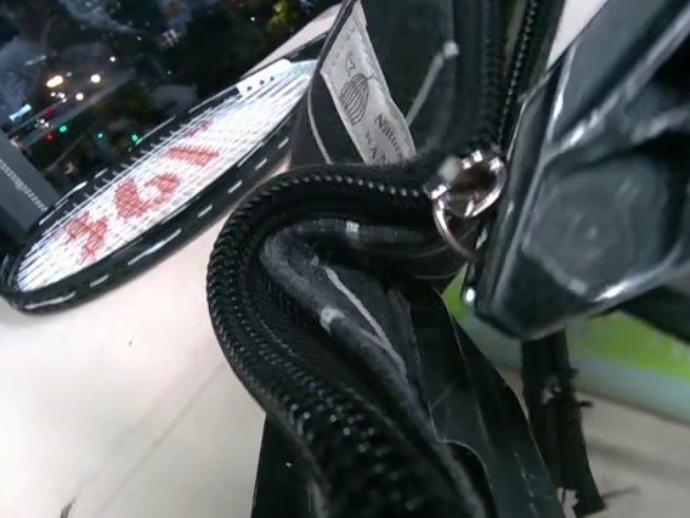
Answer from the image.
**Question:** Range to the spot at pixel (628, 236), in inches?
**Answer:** Depth: 2.4 inches.

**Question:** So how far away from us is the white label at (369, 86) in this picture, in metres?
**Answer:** Close to 0.088 metres.

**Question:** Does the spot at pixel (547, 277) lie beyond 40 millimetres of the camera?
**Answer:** yes

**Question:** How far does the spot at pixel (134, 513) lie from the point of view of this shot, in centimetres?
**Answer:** Roughly 17.2 centimetres from the viewpoint.

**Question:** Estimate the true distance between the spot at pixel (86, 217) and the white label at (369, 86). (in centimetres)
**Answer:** 40.4 centimetres

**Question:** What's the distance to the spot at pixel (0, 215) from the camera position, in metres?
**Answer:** 0.636 metres or so.

